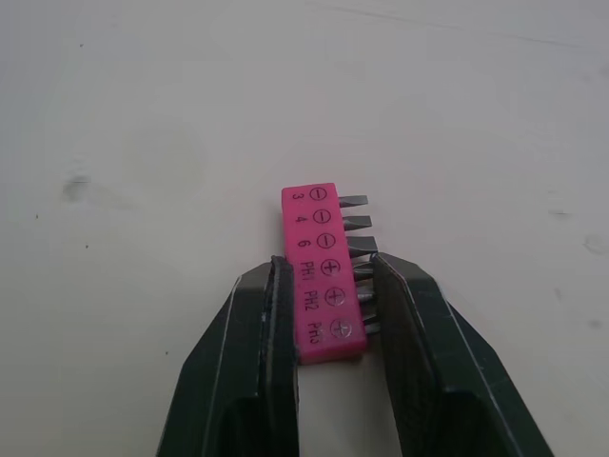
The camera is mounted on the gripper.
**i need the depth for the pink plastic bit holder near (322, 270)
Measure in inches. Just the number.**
3.7

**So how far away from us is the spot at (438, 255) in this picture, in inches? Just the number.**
4.2

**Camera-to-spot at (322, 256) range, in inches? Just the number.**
3.8

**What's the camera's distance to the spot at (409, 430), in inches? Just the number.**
2.7

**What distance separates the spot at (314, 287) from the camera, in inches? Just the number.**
3.6

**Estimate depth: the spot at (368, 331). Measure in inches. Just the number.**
3.6

